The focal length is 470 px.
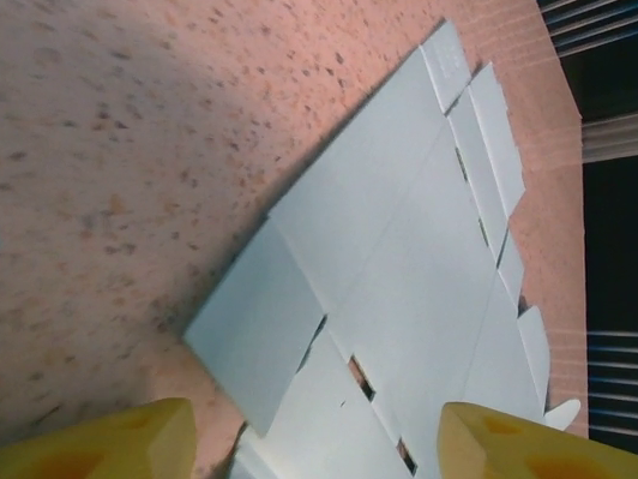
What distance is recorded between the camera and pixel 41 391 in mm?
83

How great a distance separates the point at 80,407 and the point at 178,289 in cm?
3.2

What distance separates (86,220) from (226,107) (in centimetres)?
5.0

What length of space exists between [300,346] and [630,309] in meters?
0.57

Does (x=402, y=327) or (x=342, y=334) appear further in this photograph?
(x=402, y=327)

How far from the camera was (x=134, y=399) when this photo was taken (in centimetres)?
9.7

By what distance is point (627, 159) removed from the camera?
61.2cm

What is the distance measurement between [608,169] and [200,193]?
0.66m

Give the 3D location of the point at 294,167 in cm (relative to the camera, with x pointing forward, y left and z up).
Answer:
(14.6, 0.8, 2.2)

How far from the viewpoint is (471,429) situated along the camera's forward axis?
7.6 centimetres

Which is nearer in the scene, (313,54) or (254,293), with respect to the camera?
(254,293)

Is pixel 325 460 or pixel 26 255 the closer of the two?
pixel 26 255

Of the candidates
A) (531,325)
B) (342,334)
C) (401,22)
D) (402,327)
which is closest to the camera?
(342,334)

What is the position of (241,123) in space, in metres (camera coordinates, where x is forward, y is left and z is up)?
(0.129, 0.021, 0.032)

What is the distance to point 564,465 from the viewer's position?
0.07 metres

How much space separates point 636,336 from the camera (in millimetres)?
546

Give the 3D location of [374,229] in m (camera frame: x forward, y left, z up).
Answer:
(0.178, -0.021, 0.004)

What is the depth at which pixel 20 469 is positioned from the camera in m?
0.06

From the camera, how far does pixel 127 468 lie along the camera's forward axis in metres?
0.06

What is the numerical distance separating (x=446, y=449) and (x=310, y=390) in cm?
6.0

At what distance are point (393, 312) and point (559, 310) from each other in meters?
0.31

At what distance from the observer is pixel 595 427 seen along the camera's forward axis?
1.771 feet

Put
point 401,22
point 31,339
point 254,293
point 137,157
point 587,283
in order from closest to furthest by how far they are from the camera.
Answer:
1. point 31,339
2. point 137,157
3. point 254,293
4. point 401,22
5. point 587,283
